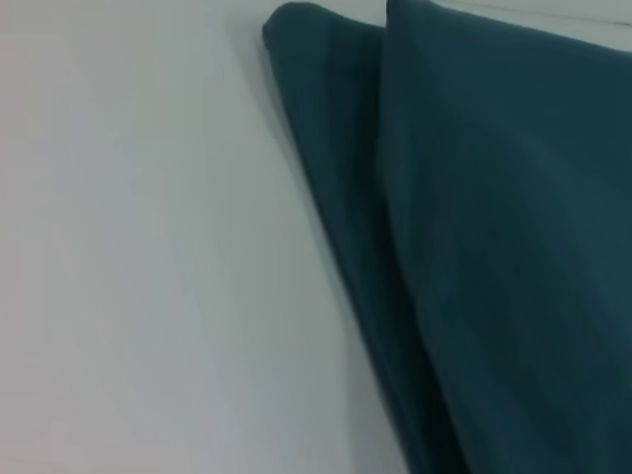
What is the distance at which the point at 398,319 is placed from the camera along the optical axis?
0.26 m

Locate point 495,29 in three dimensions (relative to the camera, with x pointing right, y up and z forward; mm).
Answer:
(66, 76, 353)

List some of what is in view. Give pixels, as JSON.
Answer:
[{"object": "shirt", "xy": [615, 313]}]

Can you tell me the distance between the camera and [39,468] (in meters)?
0.20

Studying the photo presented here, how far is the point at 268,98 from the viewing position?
0.30m

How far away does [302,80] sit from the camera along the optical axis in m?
0.31

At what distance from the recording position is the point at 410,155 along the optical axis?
286 mm

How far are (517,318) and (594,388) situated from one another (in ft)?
0.09

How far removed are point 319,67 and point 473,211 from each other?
3.03 inches

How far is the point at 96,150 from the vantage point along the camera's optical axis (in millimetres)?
262

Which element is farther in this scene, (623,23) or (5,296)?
(623,23)

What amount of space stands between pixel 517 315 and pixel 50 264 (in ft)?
0.39

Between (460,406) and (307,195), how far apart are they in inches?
3.02

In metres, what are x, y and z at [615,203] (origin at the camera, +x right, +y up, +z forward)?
(0.094, 0.011, 0.304)

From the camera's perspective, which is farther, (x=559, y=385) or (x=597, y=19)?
(x=597, y=19)

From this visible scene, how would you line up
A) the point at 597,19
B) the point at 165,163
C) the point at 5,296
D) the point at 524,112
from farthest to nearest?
the point at 597,19 > the point at 524,112 > the point at 165,163 > the point at 5,296

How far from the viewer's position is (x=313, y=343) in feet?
0.80

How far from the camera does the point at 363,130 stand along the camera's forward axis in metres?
0.30
